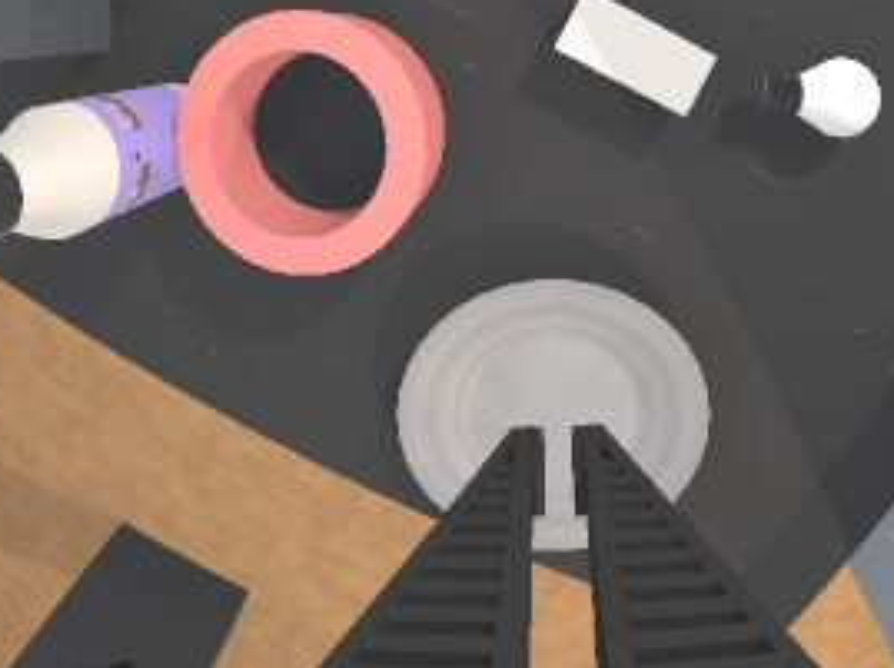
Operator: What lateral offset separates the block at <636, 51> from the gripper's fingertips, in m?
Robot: right: 0.034 m
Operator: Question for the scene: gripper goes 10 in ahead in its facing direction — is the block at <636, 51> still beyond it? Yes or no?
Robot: no
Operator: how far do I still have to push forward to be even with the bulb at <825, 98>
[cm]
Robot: about 17.9 cm
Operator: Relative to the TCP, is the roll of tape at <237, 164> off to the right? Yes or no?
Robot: no
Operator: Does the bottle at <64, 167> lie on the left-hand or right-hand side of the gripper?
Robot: left
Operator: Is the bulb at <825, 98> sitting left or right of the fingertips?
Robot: right
